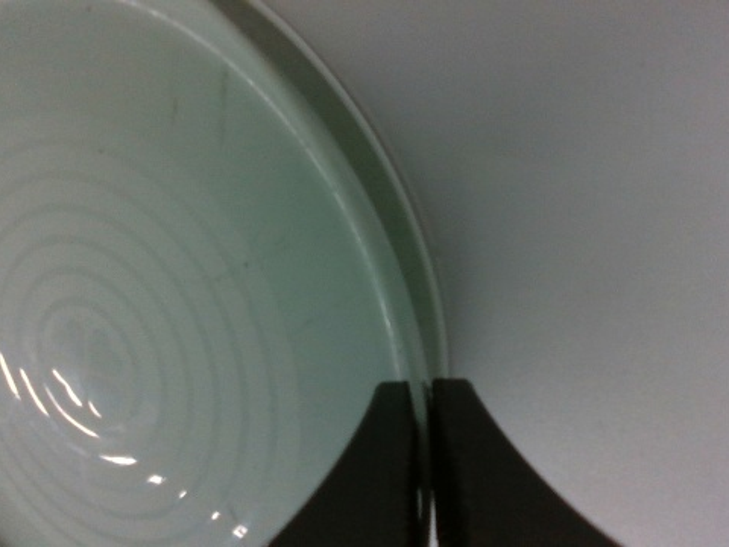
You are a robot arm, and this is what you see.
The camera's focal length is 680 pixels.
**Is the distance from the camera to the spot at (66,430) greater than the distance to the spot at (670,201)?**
yes

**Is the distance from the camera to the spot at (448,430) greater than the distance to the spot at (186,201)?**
no

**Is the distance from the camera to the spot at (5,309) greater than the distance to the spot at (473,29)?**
yes

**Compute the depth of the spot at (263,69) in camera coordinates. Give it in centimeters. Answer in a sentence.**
It's 16.7 cm away.

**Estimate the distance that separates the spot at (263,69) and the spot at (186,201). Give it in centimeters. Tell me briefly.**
Around 3.7 cm, point to point.

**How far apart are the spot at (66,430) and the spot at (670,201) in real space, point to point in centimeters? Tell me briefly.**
Looks like 16.7 cm.

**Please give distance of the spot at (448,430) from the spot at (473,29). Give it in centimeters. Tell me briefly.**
9.5 cm or so.

